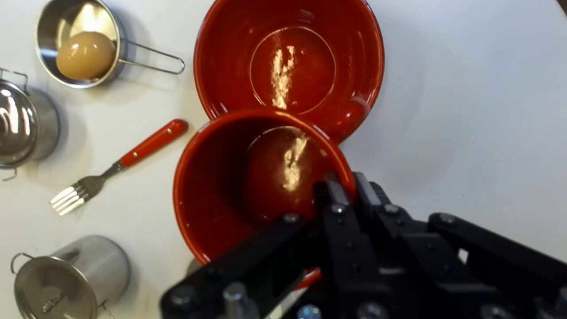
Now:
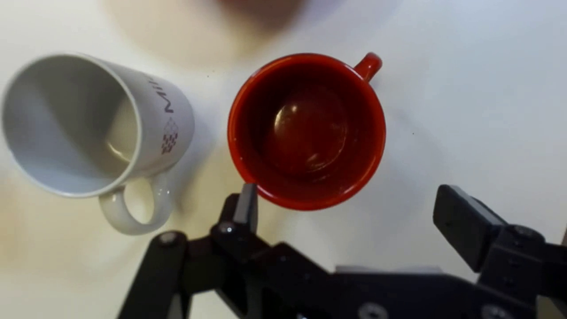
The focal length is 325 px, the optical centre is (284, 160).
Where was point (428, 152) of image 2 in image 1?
[478, 206]
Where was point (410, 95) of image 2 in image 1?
[450, 167]
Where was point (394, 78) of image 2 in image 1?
[432, 158]
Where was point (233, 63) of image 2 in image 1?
hidden
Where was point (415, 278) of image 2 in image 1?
on the gripper
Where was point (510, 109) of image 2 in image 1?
[540, 156]
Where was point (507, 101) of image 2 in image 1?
[535, 150]
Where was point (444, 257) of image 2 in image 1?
hidden
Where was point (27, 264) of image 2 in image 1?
out of view
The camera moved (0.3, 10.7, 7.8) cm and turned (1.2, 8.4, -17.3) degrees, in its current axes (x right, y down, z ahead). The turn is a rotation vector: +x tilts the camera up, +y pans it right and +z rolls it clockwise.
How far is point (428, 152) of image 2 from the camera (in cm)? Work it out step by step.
Match in image 1: (478, 206)
Lens distortion: small
Corrected for the turn = (478, 206) rotated by (-1.2, -8.4, 17.3) degrees = (398, 255)
Disparity in y = 255 - 152 = 103 px
Pixels from centre = 255 - 160 = 95 px
Depth = (focal length × move down - pixels from centre × move ahead) / disparity = (325 × 10.7 - 95 × 7.8) / 103 = (3477.5 - 741) / 103 = 2736.5 / 103 = 26.6 cm
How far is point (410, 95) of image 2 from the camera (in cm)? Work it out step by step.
Match in image 1: (450, 167)
Lens distortion: small
Corrected for the turn = (450, 167) rotated by (-1.2, -8.4, 17.3) degrees = (385, 213)
Disparity in y = 213 - 95 = 118 px
Pixels from centre = 213 - 160 = 53 px
Depth = (focal length × move down - pixels from centre × move ahead) / disparity = (325 × 10.7 - 53 × 7.8) / 118 = (3477.5 - 413.4) / 118 = 3064.1 / 118 = 26.0 cm
